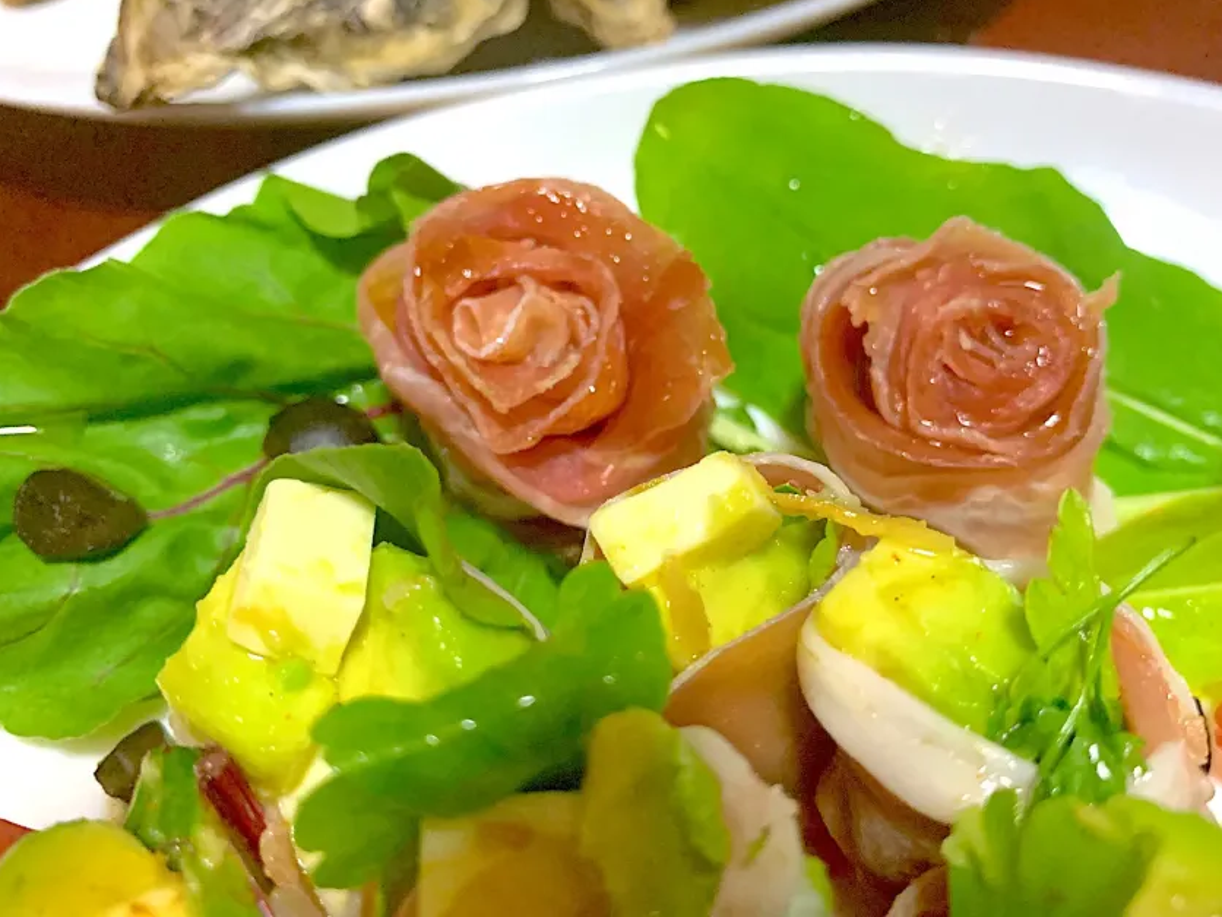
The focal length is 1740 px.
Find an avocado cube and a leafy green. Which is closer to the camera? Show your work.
Avocado cube: at (246, 695), depth ≈ 18.0 cm
Leafy green: at (899, 189), depth ≈ 22.0 cm
Comparison: 18.0 < 22.0
Answer: avocado cube
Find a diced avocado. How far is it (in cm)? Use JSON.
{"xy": [930, 628], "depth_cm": 16.8}
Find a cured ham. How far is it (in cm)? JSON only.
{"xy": [548, 341], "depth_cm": 19.5}
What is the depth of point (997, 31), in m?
0.260
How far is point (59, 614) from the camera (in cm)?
20.3
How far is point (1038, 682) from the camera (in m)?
0.164
